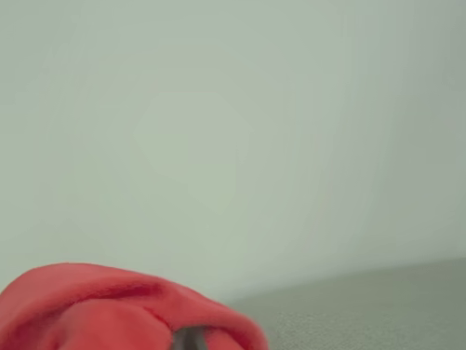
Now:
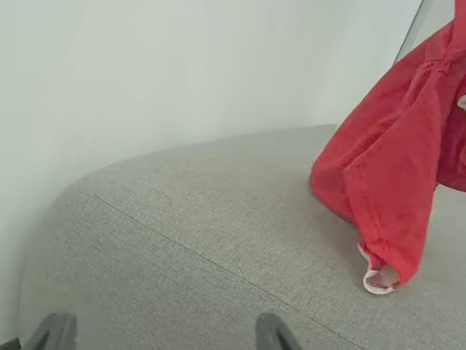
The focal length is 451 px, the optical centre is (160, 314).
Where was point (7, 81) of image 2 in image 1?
[178, 248]
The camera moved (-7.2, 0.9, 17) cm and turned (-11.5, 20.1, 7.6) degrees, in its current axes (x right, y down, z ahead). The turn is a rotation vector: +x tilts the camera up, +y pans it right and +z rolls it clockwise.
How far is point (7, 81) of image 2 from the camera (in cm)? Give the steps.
Same point in image 1: (178, 248)
Lens distortion: too large to triangulate
Depth ≈ 41.0 cm
